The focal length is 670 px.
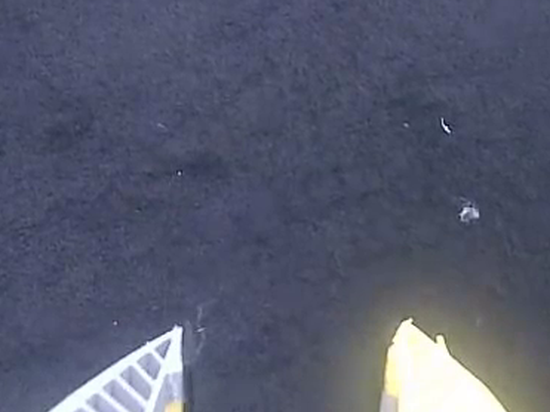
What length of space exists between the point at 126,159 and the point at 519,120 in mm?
175

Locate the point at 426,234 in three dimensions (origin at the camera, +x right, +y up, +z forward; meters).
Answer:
(0.058, -0.011, 0.260)

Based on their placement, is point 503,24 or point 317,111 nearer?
point 317,111

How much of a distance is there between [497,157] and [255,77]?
109 mm

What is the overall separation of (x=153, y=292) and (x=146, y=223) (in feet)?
0.08

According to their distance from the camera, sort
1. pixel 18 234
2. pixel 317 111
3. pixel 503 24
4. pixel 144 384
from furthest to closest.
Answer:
pixel 503 24
pixel 317 111
pixel 18 234
pixel 144 384

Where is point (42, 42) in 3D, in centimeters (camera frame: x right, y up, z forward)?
(-7.9, 5.6, 23.3)

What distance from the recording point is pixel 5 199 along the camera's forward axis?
209 millimetres

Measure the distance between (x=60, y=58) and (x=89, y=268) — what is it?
0.247ft

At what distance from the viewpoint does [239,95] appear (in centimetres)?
25.4

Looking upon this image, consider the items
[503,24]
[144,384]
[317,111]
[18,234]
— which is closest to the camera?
[144,384]

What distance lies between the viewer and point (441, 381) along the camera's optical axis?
0.378 ft

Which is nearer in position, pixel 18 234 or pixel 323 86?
pixel 18 234

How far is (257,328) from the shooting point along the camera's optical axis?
0.22m

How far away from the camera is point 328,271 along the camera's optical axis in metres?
0.24

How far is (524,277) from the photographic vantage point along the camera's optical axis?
0.27 meters

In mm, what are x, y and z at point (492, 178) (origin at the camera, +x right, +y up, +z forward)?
(90, 11, 283)

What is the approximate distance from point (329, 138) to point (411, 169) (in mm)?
36

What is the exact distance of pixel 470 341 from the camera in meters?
0.25

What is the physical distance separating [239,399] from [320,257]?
59 millimetres

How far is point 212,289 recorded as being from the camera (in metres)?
0.22

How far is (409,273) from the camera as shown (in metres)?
0.25

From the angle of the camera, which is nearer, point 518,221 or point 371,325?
point 371,325
